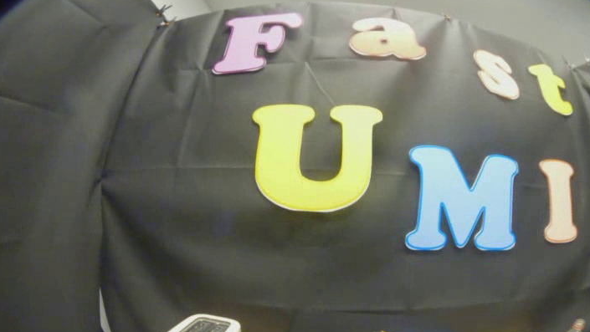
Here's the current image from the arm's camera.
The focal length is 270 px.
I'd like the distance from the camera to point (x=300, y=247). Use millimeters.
Somewhere near 639 millimeters.

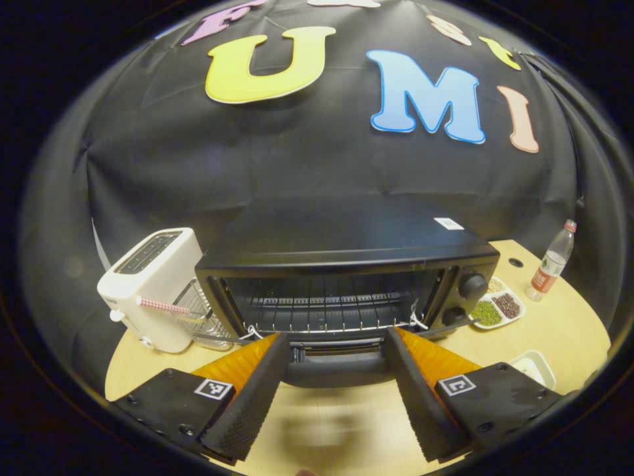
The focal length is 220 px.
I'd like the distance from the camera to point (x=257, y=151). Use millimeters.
Somewhere near 426 millimeters.

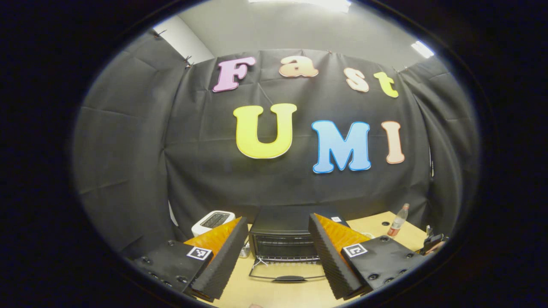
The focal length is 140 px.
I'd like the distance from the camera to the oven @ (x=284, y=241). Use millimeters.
Somewhere near 474 millimeters.

